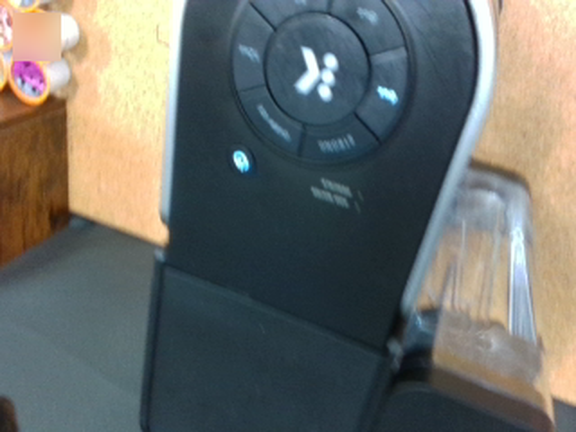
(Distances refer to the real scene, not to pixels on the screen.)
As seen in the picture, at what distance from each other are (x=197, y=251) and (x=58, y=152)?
1.505ft

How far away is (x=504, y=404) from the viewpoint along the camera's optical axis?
0.244 m

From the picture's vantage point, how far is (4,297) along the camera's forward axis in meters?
0.543

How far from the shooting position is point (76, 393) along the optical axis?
457mm

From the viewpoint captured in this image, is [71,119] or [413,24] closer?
[413,24]

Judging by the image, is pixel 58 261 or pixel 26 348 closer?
pixel 26 348

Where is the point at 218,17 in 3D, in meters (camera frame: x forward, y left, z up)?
(0.201, 0.029, 0.072)

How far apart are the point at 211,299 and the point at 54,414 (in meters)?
0.257

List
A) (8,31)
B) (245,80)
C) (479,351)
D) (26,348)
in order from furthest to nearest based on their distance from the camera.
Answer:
(8,31), (26,348), (479,351), (245,80)

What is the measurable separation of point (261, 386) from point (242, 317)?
0.130ft

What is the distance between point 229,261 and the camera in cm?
24.9

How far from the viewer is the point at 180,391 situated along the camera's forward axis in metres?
0.295

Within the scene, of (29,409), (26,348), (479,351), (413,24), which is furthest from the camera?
(26,348)

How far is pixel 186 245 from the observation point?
0.831ft

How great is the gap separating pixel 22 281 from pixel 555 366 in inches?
21.62

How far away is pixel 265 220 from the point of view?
23.3cm

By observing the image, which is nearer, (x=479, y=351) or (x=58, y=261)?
(x=479, y=351)

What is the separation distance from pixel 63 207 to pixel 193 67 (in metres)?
0.529

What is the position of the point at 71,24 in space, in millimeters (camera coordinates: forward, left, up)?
(570, 233, 196)

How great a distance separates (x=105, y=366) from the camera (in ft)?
1.597

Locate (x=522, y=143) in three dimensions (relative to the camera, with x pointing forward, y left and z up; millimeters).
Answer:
(482, -196, 63)

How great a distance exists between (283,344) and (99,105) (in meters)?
0.452

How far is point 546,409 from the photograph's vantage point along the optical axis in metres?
0.251
